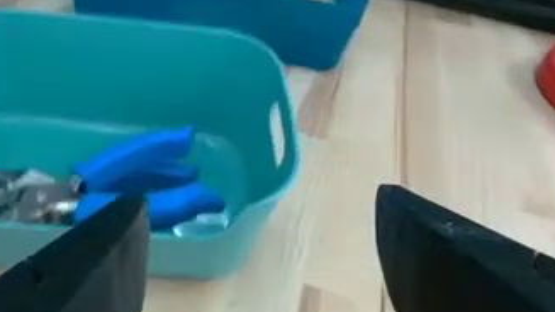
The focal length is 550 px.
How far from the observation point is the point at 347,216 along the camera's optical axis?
36.2cm

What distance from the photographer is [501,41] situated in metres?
0.589

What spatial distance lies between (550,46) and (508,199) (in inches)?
10.70

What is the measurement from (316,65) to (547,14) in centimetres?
30.4

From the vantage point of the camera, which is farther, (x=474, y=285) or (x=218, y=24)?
(x=218, y=24)

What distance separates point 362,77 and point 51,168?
27.4cm

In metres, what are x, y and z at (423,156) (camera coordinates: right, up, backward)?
(0.106, 0.000, -0.422)

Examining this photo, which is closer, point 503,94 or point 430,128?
point 430,128

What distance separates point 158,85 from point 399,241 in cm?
28.3

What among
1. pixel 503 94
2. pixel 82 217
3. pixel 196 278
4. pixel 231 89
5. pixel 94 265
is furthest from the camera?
pixel 503 94

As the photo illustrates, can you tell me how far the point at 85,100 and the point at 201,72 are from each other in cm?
8.0

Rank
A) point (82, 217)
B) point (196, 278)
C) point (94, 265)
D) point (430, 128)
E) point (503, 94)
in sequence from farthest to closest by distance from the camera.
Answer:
point (503, 94), point (430, 128), point (196, 278), point (82, 217), point (94, 265)

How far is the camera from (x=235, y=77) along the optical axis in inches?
13.99

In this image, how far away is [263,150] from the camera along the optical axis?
350mm

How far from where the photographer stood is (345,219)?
0.361 meters

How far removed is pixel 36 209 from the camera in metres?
0.274

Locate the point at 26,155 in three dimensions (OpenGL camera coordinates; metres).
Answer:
(-0.160, 0.000, -0.338)

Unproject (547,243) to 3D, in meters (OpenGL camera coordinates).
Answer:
(0.174, -0.056, -0.383)

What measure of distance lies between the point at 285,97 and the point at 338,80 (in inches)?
6.90

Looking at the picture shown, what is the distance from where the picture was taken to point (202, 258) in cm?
27.8

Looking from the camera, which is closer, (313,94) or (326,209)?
(326,209)

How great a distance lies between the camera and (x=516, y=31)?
613 millimetres

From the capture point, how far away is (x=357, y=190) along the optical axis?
1.251 ft
